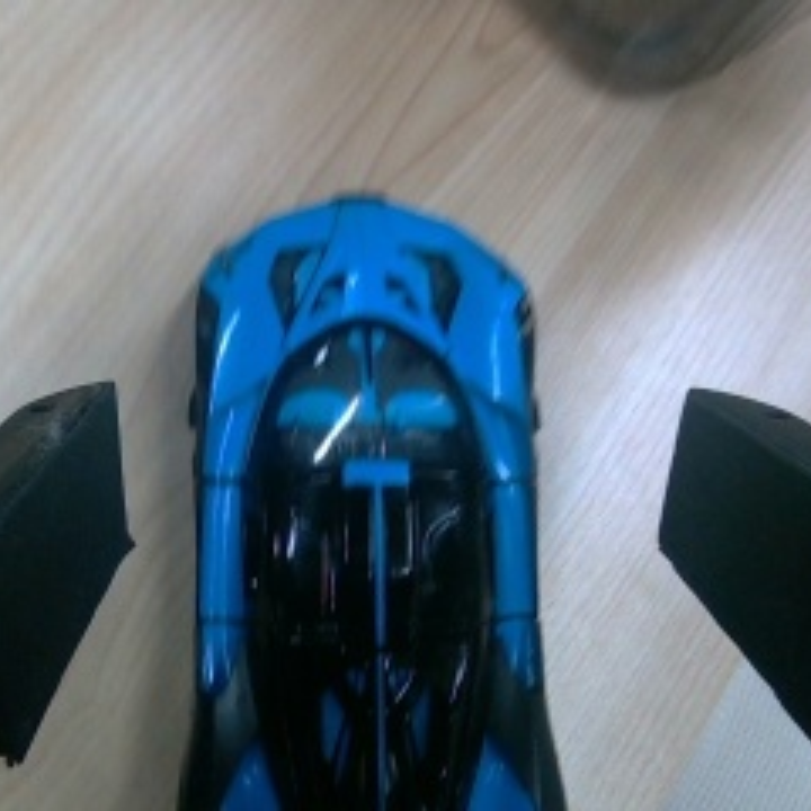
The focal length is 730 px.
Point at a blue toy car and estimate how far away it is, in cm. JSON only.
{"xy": [370, 707], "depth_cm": 12.3}
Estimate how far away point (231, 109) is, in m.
0.176
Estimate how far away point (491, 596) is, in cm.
13.0
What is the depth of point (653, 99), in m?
0.181
